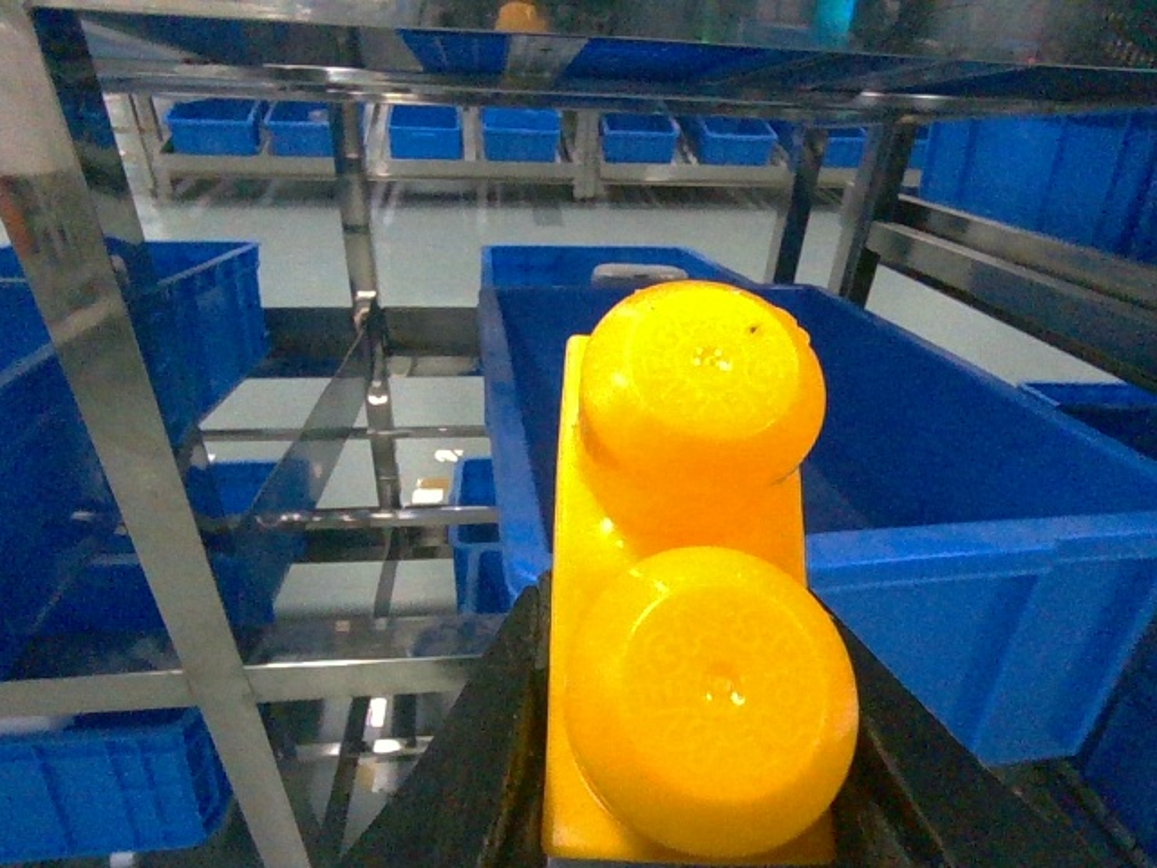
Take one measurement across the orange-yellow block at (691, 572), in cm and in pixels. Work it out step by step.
Real span ~ 2.7 cm
Opposite edges: (556, 567), (805, 577)
Span in the image = sqrt((805 - 556)**2 + (577 - 567)**2) = 249 px
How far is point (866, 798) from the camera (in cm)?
6.8
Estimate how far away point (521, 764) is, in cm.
6.8
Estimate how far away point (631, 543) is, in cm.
7.6
